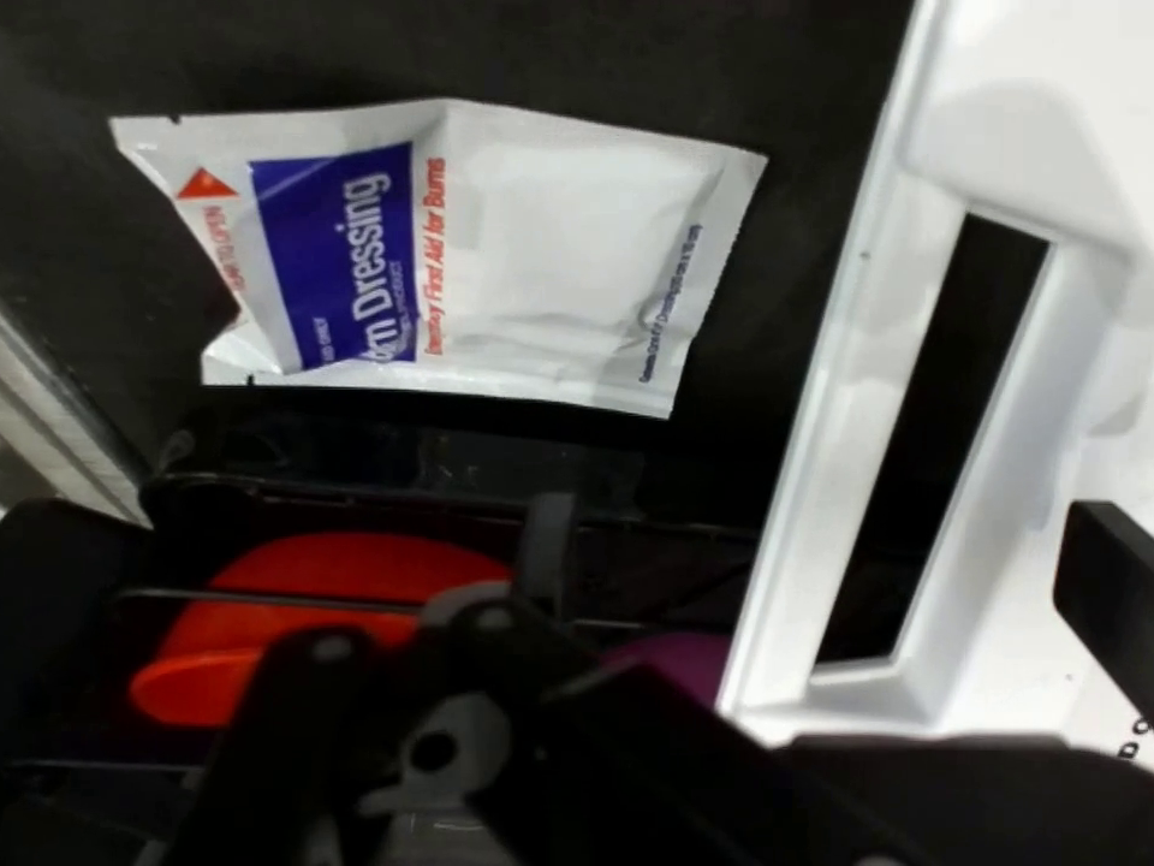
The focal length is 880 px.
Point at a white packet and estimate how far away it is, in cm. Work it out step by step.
Position in the image: (468, 248)
Edges: (193, 231), (720, 270)
Apparent span = √((720 − 193)² + (270 − 231)²) = 528 px
Actual span ≈ 12.6 cm
Distance from the camera = focal length × actual span / apparent span = 880 × 12.6 / 528 = 21.0 cm
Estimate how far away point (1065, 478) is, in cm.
16.3
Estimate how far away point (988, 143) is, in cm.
14.4
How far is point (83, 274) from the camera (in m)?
0.246
